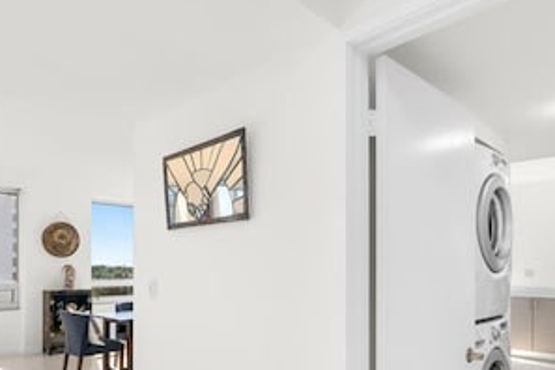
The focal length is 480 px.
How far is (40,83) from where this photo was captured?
201 centimetres

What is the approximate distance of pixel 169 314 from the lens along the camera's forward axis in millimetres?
2210

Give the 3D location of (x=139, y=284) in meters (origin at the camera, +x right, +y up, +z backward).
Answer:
(-0.74, -0.54, -2.43)

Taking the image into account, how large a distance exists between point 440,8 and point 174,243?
57.0 inches

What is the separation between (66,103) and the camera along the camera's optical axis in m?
2.31

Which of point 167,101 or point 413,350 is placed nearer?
point 413,350

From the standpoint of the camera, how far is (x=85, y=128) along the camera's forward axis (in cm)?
399

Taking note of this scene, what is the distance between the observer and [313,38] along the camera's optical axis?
1676 millimetres

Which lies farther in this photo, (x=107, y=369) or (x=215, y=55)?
(x=107, y=369)

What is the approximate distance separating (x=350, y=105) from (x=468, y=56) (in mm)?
841

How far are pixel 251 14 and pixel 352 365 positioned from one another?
3.67ft

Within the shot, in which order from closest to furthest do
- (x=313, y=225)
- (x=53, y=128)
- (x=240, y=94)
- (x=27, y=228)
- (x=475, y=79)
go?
1. (x=313, y=225)
2. (x=240, y=94)
3. (x=475, y=79)
4. (x=53, y=128)
5. (x=27, y=228)

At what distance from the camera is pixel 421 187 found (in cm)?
179

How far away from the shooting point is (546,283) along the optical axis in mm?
6179

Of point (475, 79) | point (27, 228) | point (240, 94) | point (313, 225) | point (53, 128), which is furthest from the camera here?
point (27, 228)

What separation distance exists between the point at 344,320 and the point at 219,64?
1.05m

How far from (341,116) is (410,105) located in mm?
341

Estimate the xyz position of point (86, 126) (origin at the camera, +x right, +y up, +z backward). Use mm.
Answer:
(-1599, 467, -3936)

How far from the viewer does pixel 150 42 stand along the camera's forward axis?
1675mm

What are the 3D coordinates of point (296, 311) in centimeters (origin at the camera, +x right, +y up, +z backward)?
(6, -45, -165)

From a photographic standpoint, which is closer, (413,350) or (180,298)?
(413,350)

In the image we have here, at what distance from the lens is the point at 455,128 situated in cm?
203

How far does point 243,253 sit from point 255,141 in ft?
1.45
